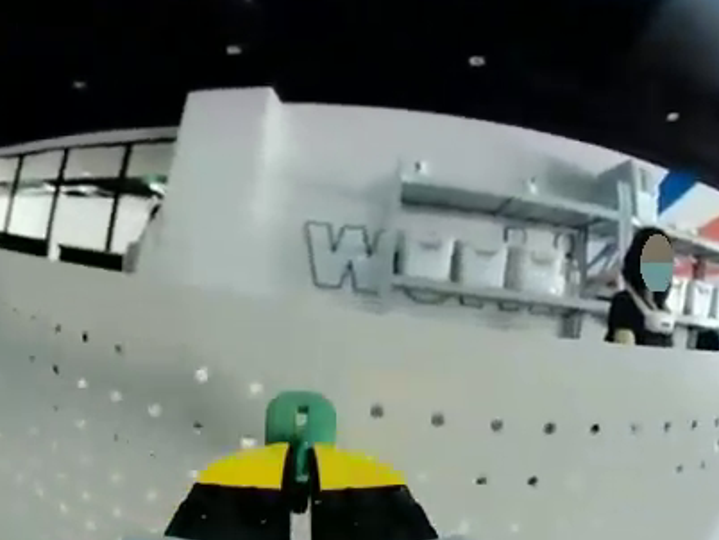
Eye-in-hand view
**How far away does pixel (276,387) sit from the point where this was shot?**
0.15 m

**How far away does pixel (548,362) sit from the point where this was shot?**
0.14 m

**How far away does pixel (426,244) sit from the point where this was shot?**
2.01 m

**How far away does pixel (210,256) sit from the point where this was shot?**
2.41 m

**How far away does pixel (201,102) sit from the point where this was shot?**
2.53 m

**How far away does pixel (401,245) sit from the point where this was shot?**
2.12 m

